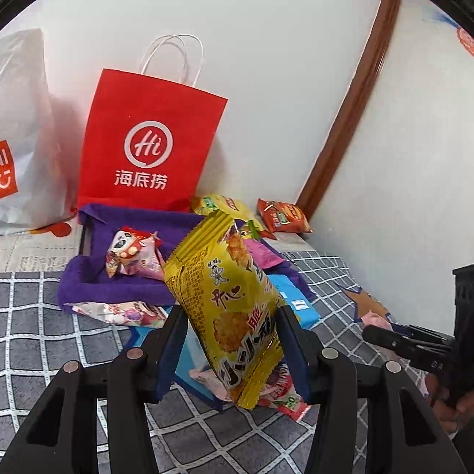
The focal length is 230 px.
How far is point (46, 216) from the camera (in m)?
0.278
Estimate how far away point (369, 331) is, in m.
0.185
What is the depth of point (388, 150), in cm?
50.6
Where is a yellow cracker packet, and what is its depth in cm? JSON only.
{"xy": [226, 303], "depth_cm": 9.0}
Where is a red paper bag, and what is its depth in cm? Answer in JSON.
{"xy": [148, 142], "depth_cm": 32.6}
